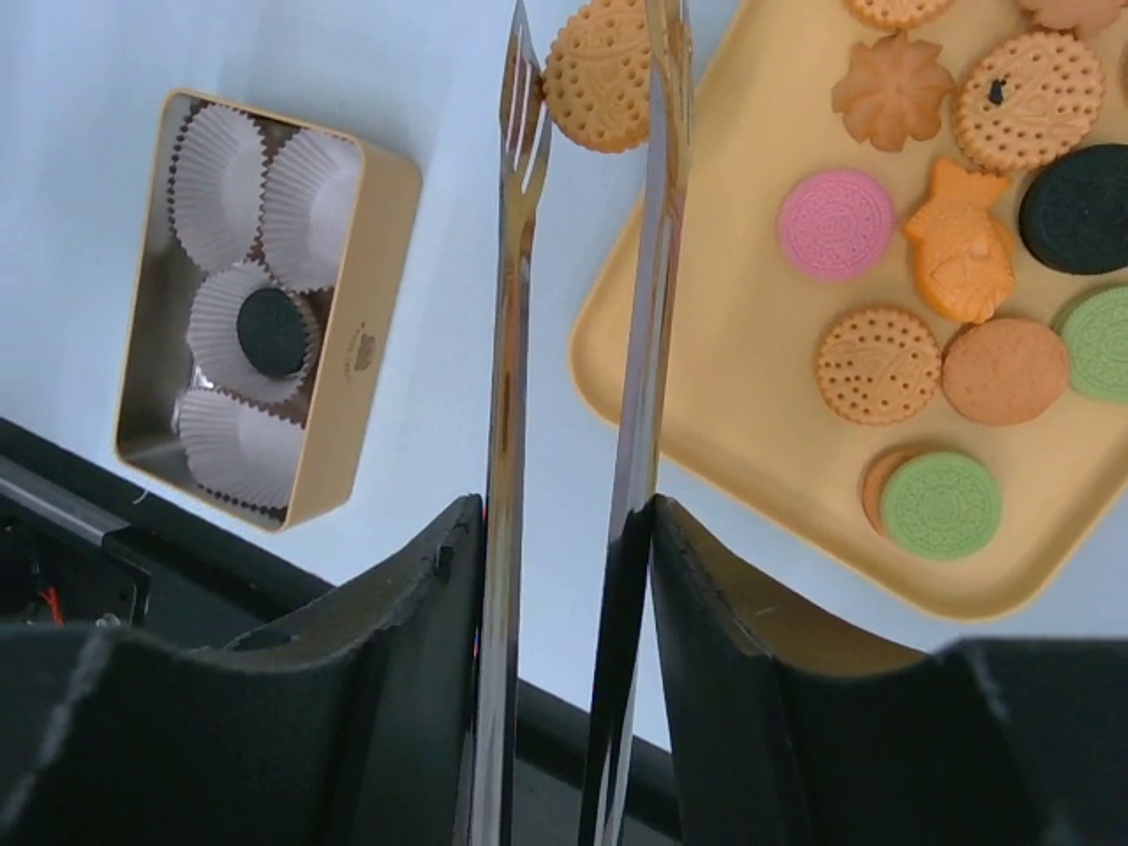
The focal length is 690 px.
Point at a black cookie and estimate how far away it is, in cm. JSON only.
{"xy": [1076, 207], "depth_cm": 24.8}
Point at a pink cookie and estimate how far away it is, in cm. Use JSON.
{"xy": [836, 219], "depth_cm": 27.6}
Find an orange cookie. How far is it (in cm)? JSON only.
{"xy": [878, 356], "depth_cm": 27.5}
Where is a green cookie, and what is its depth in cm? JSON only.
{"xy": [942, 503], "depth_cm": 27.1}
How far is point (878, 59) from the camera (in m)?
0.265
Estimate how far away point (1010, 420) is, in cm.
26.6
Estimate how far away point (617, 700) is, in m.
0.130
